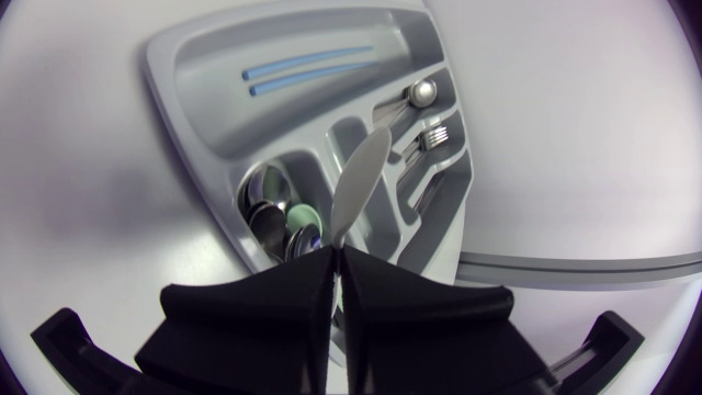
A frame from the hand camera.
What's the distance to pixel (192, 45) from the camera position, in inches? 4.0 in.
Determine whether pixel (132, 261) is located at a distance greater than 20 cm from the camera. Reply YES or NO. NO.
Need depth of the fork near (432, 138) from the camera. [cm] 35.2 cm.
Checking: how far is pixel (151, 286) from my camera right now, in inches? 4.2 in.
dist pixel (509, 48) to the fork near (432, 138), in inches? 13.2 in.
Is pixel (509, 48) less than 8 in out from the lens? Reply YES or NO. NO.
